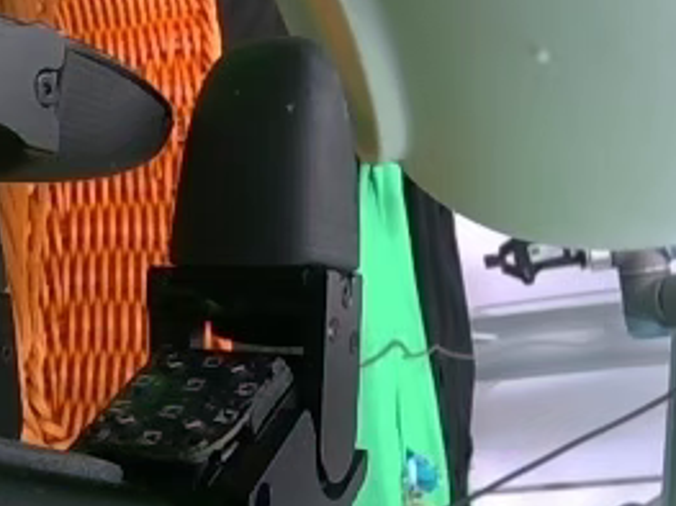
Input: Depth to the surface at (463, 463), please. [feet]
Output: 4.4
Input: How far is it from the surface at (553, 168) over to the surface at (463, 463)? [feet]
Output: 3.8
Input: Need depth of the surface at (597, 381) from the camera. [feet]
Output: 6.3
